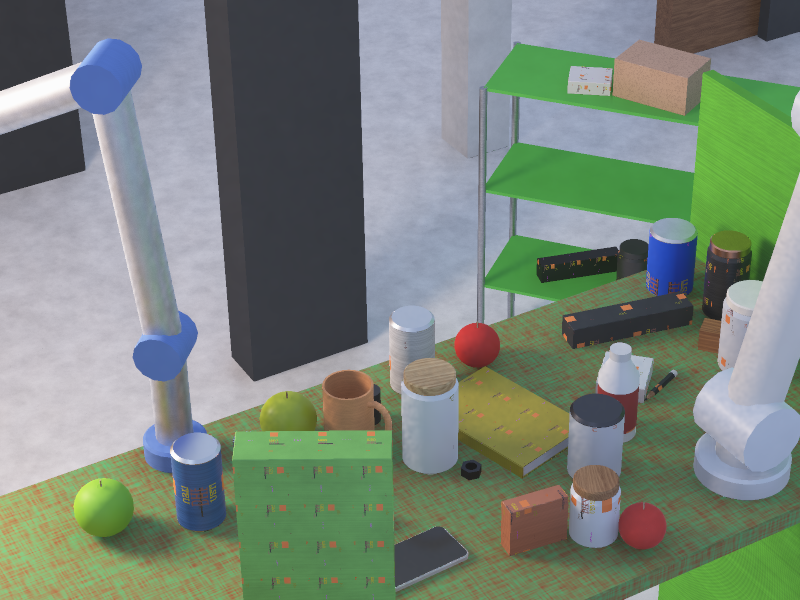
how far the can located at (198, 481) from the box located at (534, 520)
44 centimetres

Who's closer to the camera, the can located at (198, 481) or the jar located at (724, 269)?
the can

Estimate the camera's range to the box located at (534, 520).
241 centimetres

